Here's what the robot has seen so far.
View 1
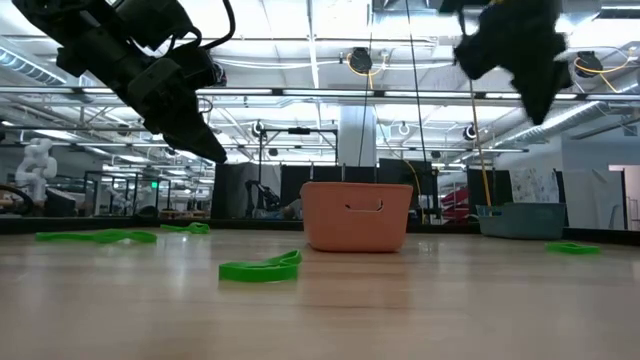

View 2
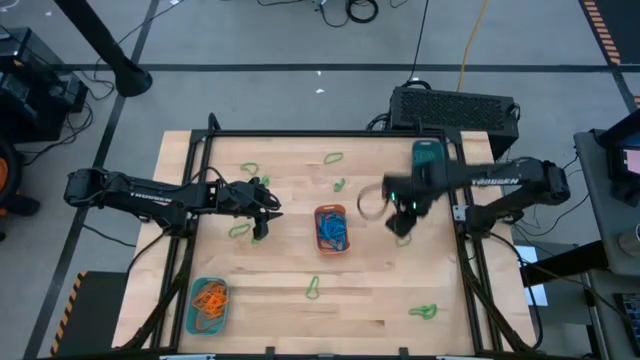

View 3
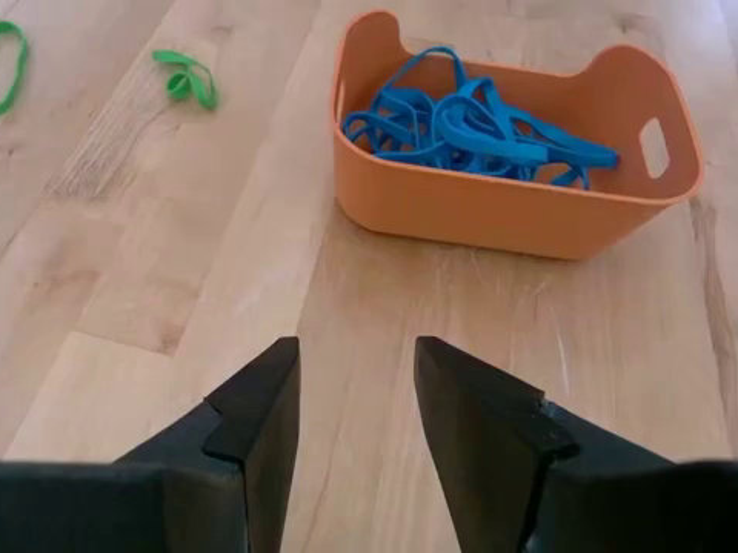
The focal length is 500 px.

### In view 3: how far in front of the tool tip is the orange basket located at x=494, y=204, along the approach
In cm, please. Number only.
10.9

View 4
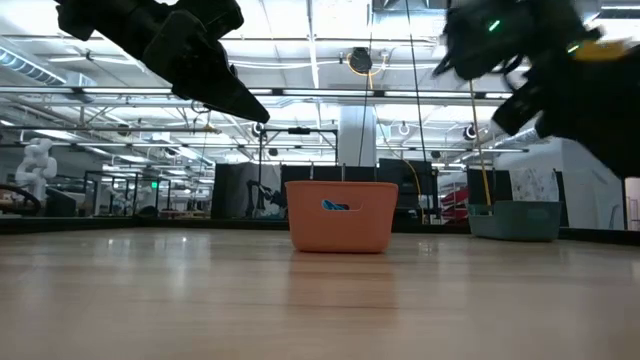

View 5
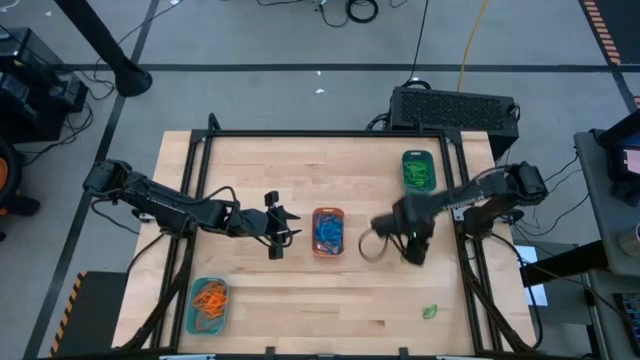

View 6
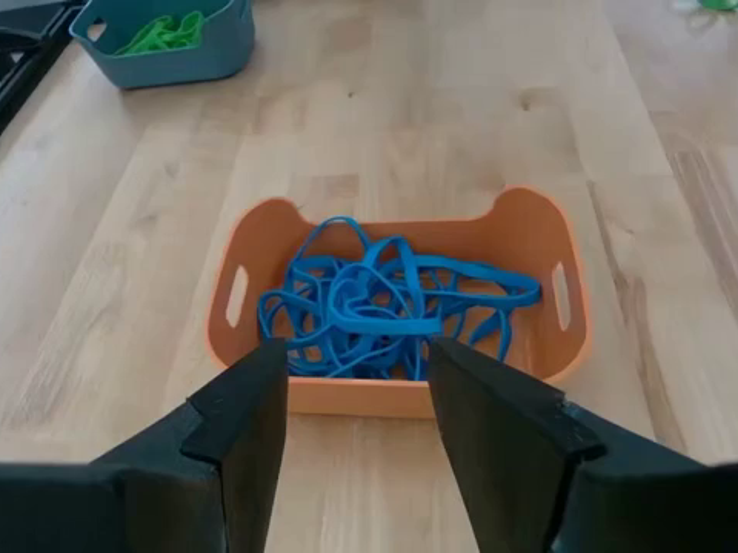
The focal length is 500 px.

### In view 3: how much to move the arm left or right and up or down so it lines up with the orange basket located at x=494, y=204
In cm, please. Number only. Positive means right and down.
6.5, -1.5

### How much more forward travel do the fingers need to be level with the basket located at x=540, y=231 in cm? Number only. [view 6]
12.4

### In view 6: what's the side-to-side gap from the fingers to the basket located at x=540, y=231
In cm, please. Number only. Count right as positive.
9.3

